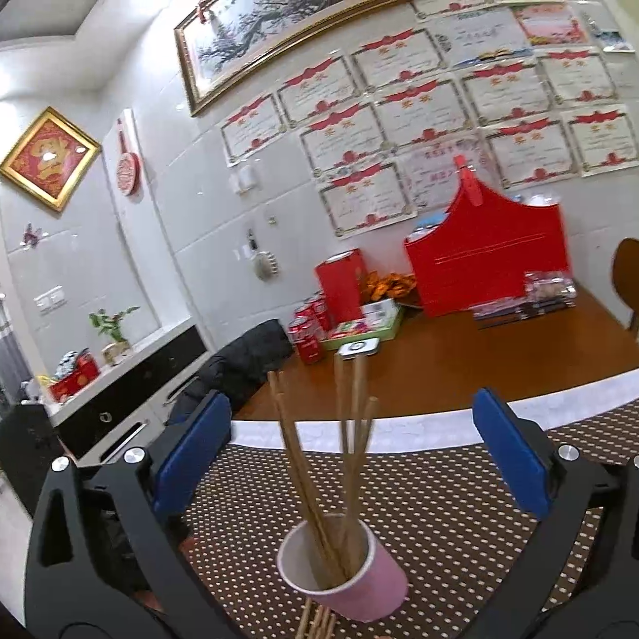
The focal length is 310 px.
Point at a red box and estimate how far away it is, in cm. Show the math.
Location: (341, 275)
Opposite edges: (324, 294), (365, 280)
Size in pixels = √((365 − 324)² + (294 − 280)²) = 43 px
Real size ≈ 13.0 cm
Depth = focal length × real size ÷ size in pixels = 310 × 13.0 ÷ 43 = 93.7 cm
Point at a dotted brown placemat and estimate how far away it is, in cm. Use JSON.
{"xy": [442, 510], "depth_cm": 26.6}
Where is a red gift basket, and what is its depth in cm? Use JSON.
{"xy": [475, 259], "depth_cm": 67.0}
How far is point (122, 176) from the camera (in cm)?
107.7
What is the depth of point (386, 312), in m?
0.842
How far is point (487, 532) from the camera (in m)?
0.218
